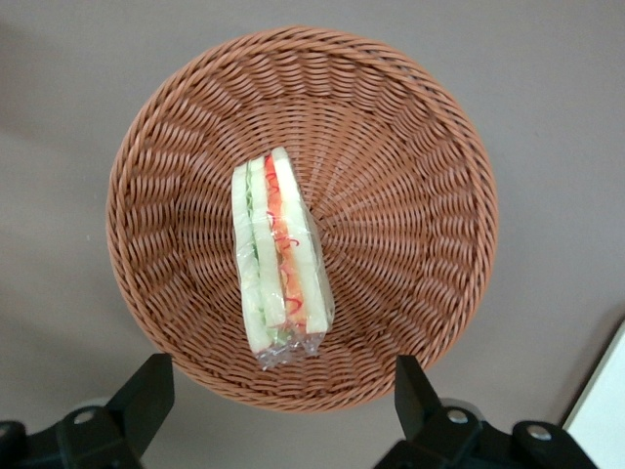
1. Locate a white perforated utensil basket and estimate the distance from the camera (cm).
I can't see the white perforated utensil basket here.
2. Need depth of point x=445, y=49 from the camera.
Roughly 30.6 cm
